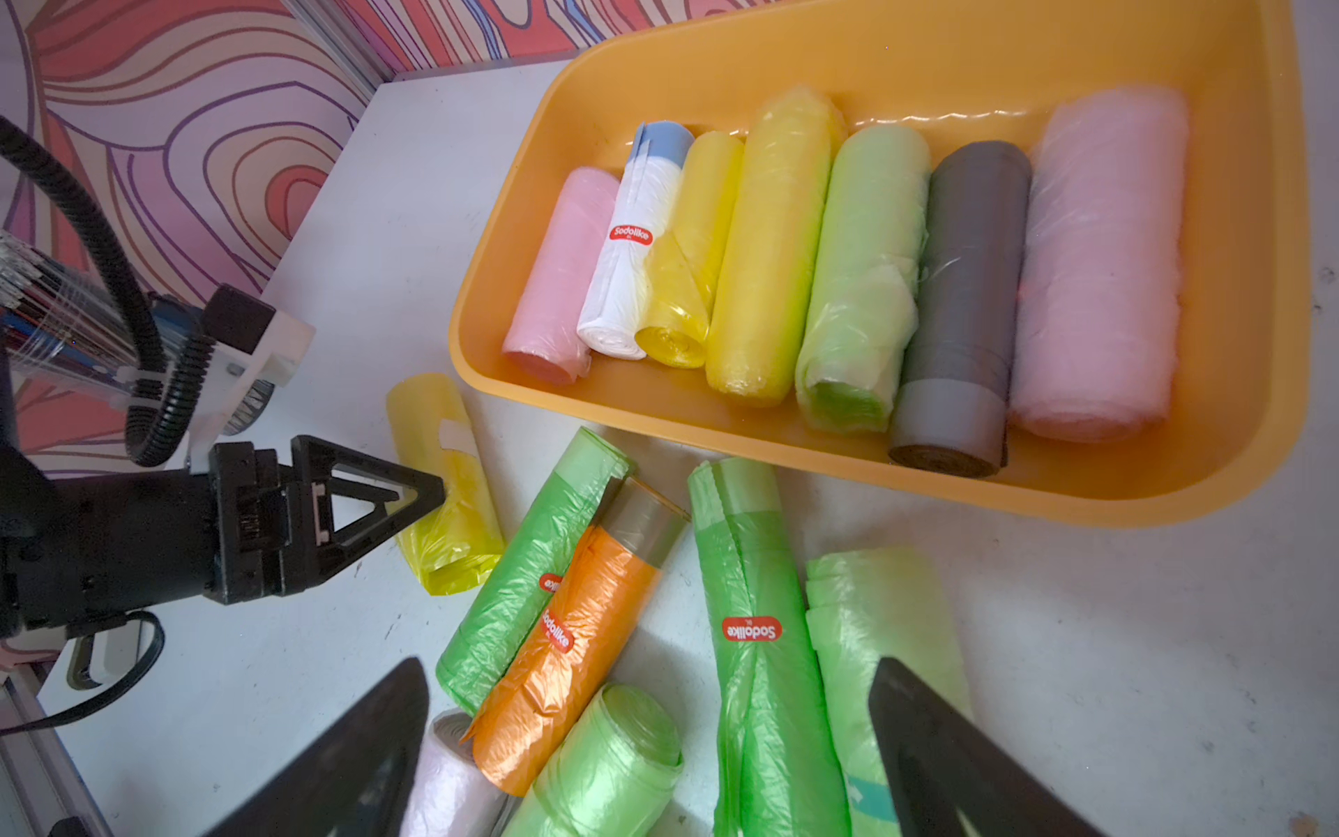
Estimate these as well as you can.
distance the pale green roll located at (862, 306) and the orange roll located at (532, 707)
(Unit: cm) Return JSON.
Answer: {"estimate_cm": 23.5}
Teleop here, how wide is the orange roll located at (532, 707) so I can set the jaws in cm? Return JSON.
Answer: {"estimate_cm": 4.3}
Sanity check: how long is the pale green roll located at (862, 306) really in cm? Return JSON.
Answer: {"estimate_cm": 15.2}
